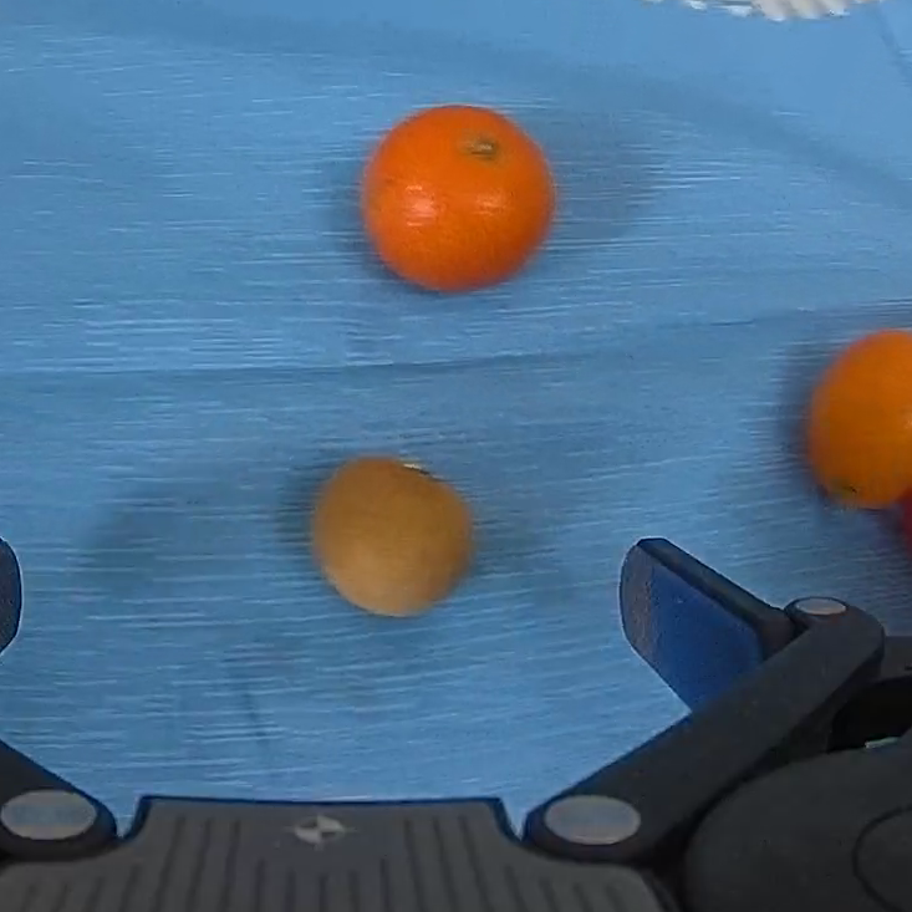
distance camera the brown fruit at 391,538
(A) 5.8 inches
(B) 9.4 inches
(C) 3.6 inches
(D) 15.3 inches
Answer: (A)
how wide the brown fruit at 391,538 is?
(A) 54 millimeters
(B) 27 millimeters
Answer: (B)
